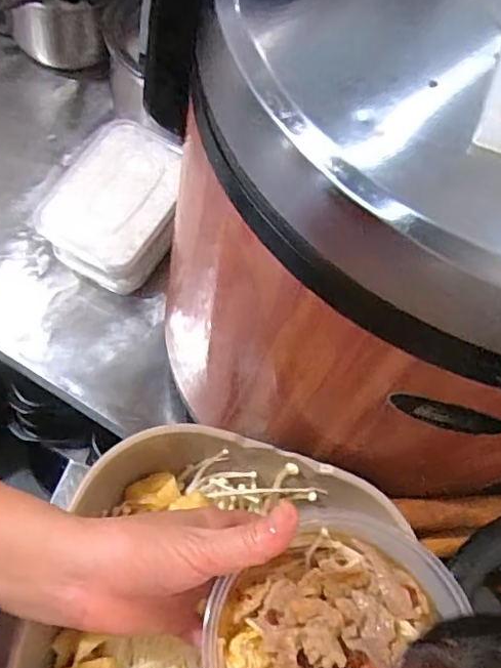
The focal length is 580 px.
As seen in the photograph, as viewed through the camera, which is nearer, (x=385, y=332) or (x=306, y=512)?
(x=385, y=332)

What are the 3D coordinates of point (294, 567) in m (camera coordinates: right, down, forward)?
(0.024, 0.132, 0.315)

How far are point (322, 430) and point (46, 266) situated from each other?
0.398 metres

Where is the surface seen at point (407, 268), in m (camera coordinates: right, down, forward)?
(0.065, -0.026, 0.256)

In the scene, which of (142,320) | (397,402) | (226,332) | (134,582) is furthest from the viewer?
(142,320)

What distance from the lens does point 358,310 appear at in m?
0.286

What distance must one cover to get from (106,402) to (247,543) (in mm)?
338

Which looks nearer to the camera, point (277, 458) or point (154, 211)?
point (277, 458)

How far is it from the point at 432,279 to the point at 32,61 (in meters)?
0.714

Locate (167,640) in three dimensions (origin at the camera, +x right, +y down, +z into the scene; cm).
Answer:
(-5.4, 20.2, 35.7)

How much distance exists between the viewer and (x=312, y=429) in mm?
383

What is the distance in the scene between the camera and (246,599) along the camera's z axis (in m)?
0.298

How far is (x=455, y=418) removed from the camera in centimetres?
31.6

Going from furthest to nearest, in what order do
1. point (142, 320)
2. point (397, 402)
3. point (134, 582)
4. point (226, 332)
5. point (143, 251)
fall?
point (142, 320) → point (143, 251) → point (226, 332) → point (397, 402) → point (134, 582)

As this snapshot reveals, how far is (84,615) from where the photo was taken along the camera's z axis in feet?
0.877

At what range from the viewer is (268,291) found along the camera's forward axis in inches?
12.78

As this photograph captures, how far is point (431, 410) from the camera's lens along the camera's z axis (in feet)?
1.034

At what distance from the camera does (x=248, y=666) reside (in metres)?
0.280

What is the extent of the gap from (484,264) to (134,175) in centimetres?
41.2

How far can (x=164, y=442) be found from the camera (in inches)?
15.45

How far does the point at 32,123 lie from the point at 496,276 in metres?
0.676

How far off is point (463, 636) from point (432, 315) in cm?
14.7

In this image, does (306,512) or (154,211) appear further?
(154,211)
